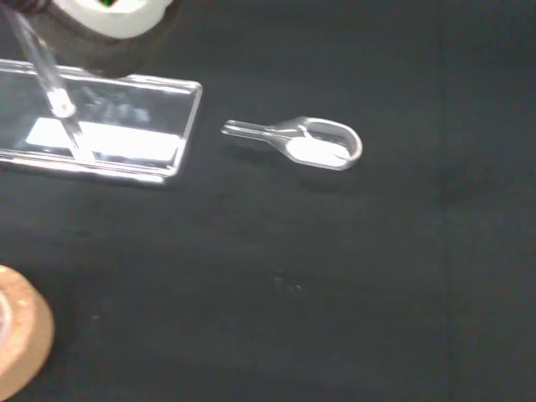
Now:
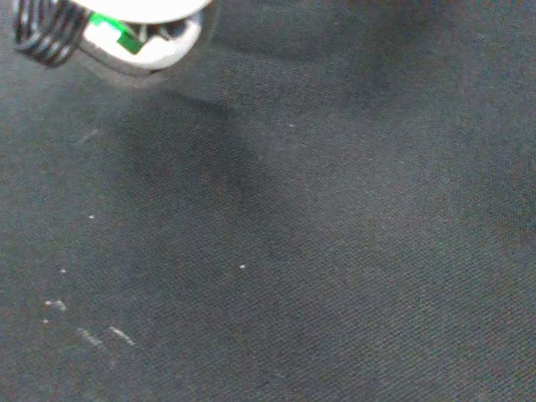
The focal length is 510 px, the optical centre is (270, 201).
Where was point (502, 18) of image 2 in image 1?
[429, 171]
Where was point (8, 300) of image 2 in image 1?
[264, 277]
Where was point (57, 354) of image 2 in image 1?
[282, 293]
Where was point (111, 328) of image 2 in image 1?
[297, 285]
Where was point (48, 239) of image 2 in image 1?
[272, 258]
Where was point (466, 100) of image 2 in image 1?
[414, 205]
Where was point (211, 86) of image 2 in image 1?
[319, 204]
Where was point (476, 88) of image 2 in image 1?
[418, 200]
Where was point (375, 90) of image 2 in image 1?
[379, 203]
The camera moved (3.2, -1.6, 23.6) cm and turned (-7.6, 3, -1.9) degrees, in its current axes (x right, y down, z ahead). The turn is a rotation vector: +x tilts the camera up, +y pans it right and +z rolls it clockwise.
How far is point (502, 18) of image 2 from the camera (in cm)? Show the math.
Same point in image 1: (429, 171)
Lens distortion: small
Corrected for the turn = (429, 171) rotated by (7.6, -3, 1.9) degrees = (404, 108)
Disparity in x = 404 - 502 = -98 px
Pixels from centre = 404 - 270 = 134 px
Depth = (focal length × move right - pixels from centre × move ahead) / disparity = (510 × 3.2 - 134 × 23.6) / (-98) = (1632 - 3162.4) / (-98) = -1530.4 / (-98) = 15.6 cm
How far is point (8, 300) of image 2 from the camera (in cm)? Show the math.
Same point in image 1: (264, 277)
Lens distortion: small
Corrected for the turn = (264, 277) rotated by (7.6, -3, 1.9) degrees = (236, 208)
Disparity in x = 236 - 8 = 228 px
Pixels from centre = 236 - 270 = -34 px
Depth = (focal length × move right - pixels from centre × move ahead) / disparity = (510 × 3.2 - (-34) × 23.6) / 228 = (1632 - (-802.4)) / 228 = 2434.4 / 228 = 10.7 cm
